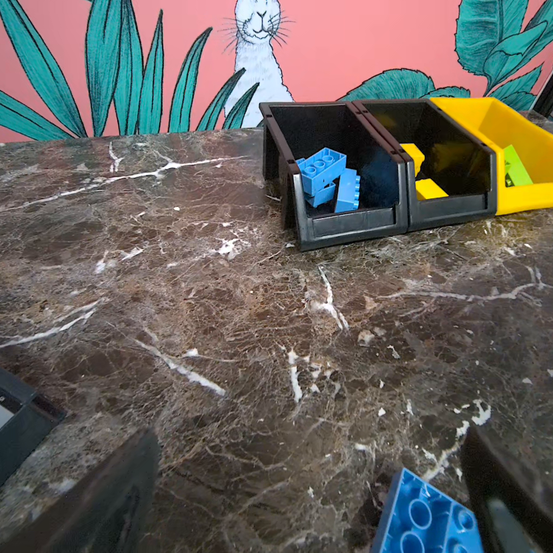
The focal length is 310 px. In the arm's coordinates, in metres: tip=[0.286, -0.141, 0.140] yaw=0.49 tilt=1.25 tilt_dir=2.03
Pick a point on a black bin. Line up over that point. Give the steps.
Black bin: at (301, 127)
Where the gripper would land: (282, 519)
Gap right in the image ≈ 0.004 m
Gap up in the image ≈ 0.364 m
Image right, in the arm's axes = (cos(yaw), sin(yaw)) = (cos(0.49), sin(0.49)) = (0.882, 0.471)
Image up, in the arm's axes = (-sin(yaw), cos(yaw)) = (-0.471, 0.882)
Move = gap right · image right + gap up · image up = 0.004 · (0.882, 0.471) + 0.364 · (-0.471, 0.882) = (-0.168, 0.323) m
Target = tip + move = (0.286, -0.141) + (-0.168, 0.323) = (0.118, 0.182) m
Length of the move = √((-0.168)² + 0.323²) = 0.364 m
Lined up before moving (within 0.02 m)? 0.364 ≥ 0.02, so no
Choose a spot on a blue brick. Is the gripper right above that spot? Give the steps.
Blue brick: at (322, 166)
Where the gripper would land: (282, 519)
Gap right in the image ≈ 0.029 m
Gap up in the image ≈ 0.299 m
Image right, in the arm's axes = (cos(yaw), sin(yaw)) = (cos(0.49), sin(0.49)) = (0.882, 0.471)
Image up, in the arm's axes = (-sin(yaw), cos(yaw)) = (-0.471, 0.882)
Move = gap right · image right + gap up · image up = 0.029 · (0.882, 0.471) + 0.299 · (-0.471, 0.882) = (-0.115, 0.277) m
Target = tip + move = (0.286, -0.141) + (-0.115, 0.277) = (0.171, 0.136) m
Length of the move = √((-0.115)² + 0.277²) = 0.300 m
Lined up (within 0.02 m)? 0.300 ≥ 0.02, so no
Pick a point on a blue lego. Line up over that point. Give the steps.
Blue lego: at (424, 521)
Where the gripper would land: (282, 519)
Gap right in the image ≈ 0.080 m
Gap up in the image ≈ -0.003 m
Image right, in the arm's axes = (cos(yaw), sin(yaw)) = (cos(0.49), sin(0.49)) = (0.882, 0.471)
Image up, in the arm's axes = (-sin(yaw), cos(yaw)) = (-0.471, 0.882)
Move = gap right · image right + gap up · image up = 0.080 · (0.882, 0.471) + (-0.003) · (-0.471, 0.882) = (0.072, 0.035) m
Target = tip + move = (0.286, -0.141) + (0.072, 0.035) = (0.358, -0.106) m
Length of the move = √(0.072² + 0.035²) = 0.080 m
Lined up before moving (within 0.02 m)? 0.080 ≥ 0.02, so no
